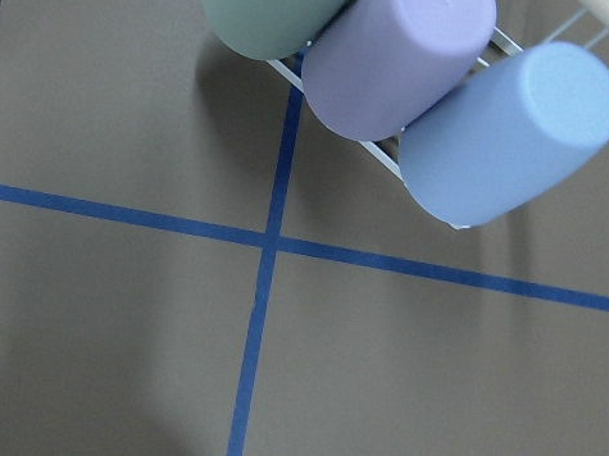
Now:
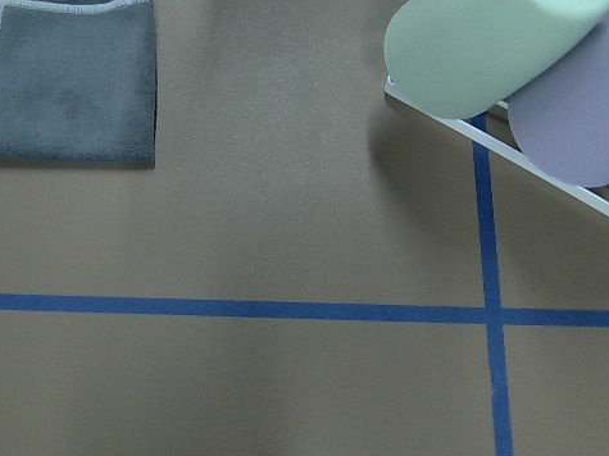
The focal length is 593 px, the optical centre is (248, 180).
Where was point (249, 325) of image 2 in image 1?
[50, 217]
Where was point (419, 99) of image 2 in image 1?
[224, 34]
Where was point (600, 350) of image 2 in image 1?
[354, 284]
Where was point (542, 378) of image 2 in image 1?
[299, 300]
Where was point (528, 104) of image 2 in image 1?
[312, 57]
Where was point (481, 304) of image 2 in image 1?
[262, 229]
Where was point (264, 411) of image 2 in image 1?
[49, 293]
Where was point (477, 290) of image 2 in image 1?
[262, 217]
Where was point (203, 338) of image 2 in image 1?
[6, 222]
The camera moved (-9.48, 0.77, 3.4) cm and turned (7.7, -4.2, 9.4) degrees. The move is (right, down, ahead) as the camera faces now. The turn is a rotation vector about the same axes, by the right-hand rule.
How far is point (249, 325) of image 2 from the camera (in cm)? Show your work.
In image 1: (50, 217)
Lens distortion: small
Without the rotation = (50, 217) rotated by (-7.7, 4.2, -9.4) degrees = (109, 325)
Disparity in x = 109 - 249 = -140 px
Pixels from centre = 109 - 248 = -139 px
Depth = (focal length * move right - pixels from centre * move ahead) / disparity = (593 * (-9.48) - (-139) * 3.4) / (-140) = (-5621.64 - (-472.6)) / (-140) = -5149.04 / (-140) = 36.8 cm
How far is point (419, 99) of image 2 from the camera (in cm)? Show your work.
In image 1: (224, 34)
Lens distortion: small
Without the rotation = (224, 34) rotated by (-7.7, 4.2, -9.4) degrees = (251, 118)
Disparity in x = 251 - 419 = -168 px
Pixels from centre = 251 - 248 = 3 px
Depth = (focal length * move right - pixels from centre * move ahead) / disparity = (593 * (-9.48) - 3 * 3.4) / (-168) = (-5621.64 - 10.2) / (-168) = -5631.84 / (-168) = 33.5 cm
